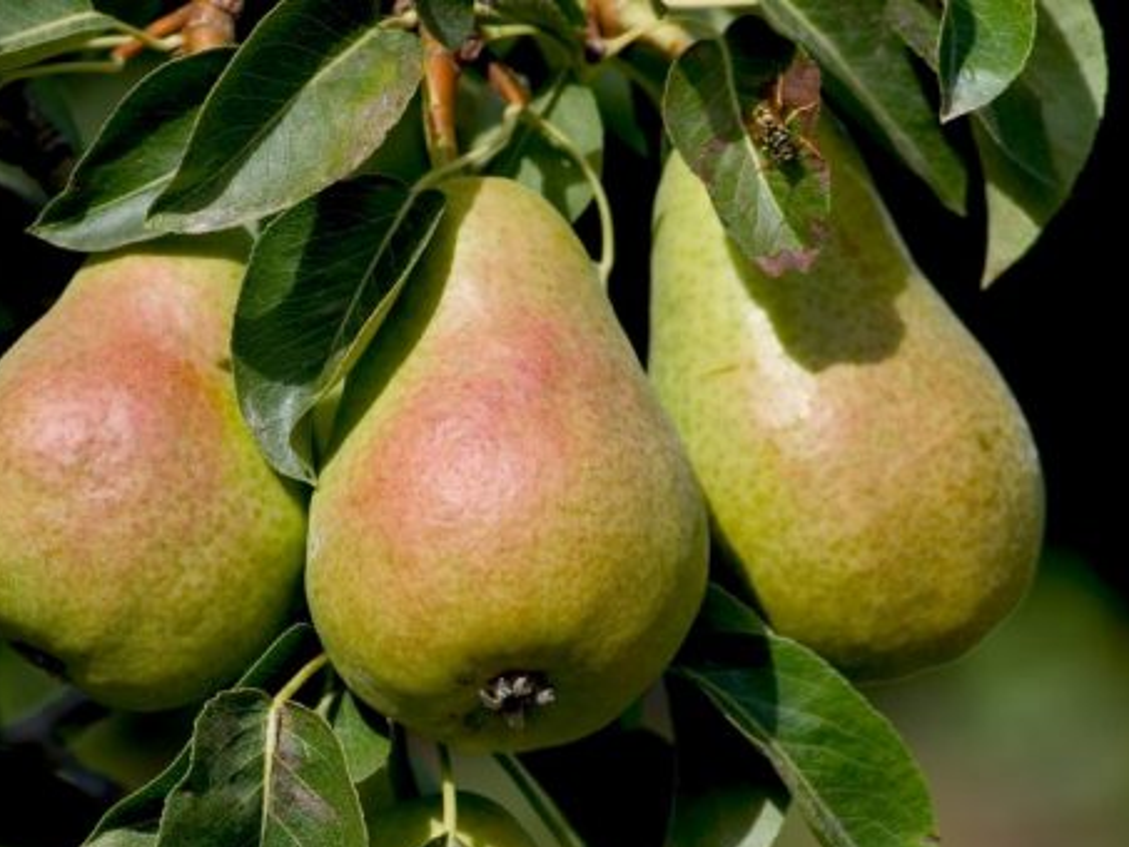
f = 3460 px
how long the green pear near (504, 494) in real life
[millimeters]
About 96 mm.
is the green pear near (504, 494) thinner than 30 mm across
No.
